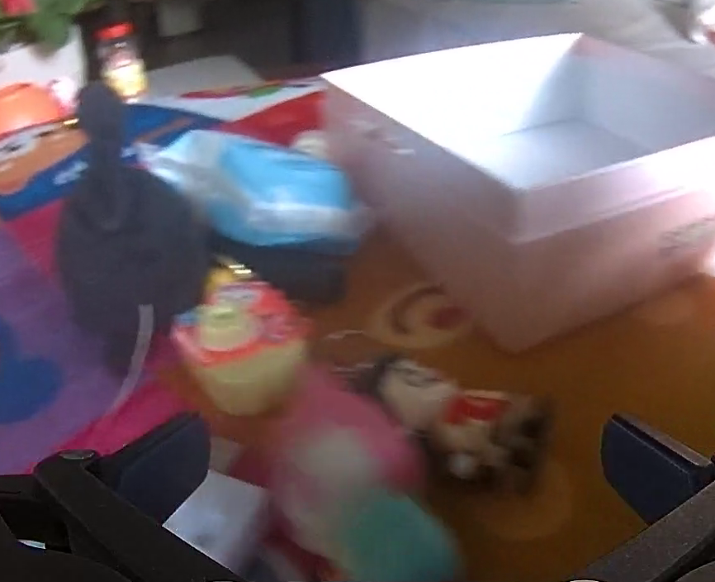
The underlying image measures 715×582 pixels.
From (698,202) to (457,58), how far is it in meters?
0.19

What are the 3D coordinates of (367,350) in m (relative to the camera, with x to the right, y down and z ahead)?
(0.004, 0.023, 0.237)

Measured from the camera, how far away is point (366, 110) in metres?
0.28

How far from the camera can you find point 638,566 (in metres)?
0.07

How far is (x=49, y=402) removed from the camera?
22.7 cm

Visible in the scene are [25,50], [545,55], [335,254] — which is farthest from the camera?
[25,50]

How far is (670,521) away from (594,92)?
0.38 metres

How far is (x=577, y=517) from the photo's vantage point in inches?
6.42

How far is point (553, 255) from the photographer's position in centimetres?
20.4

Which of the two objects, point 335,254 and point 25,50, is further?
point 25,50

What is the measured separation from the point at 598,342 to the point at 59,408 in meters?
0.21

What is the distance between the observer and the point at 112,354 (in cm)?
24.2

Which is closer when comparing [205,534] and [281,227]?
[205,534]

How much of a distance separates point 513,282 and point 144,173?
0.15m

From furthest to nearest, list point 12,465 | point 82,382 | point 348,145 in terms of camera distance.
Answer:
point 348,145 > point 82,382 > point 12,465

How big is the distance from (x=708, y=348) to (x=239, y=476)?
0.588 ft

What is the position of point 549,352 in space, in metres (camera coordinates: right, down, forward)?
(0.072, 0.023, 0.224)

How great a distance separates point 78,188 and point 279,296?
0.09 metres

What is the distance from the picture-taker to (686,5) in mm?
1259

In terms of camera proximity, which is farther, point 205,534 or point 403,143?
point 403,143

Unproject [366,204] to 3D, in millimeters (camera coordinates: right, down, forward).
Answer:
(4, -44, 317)

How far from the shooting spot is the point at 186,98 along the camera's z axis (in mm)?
524

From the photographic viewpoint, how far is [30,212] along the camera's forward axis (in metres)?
0.35
